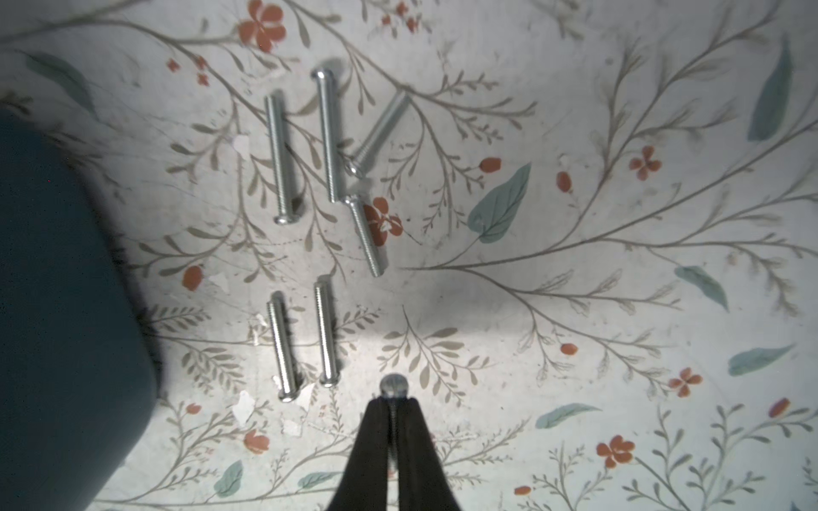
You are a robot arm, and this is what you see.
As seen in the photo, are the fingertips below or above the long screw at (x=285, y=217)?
Below
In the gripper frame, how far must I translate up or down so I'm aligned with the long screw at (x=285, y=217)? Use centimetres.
4.9 cm up
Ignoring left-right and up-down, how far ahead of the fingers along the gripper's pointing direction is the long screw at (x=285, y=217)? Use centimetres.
4.1 cm
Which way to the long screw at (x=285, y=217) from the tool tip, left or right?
Left
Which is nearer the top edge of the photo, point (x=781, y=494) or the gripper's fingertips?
The gripper's fingertips
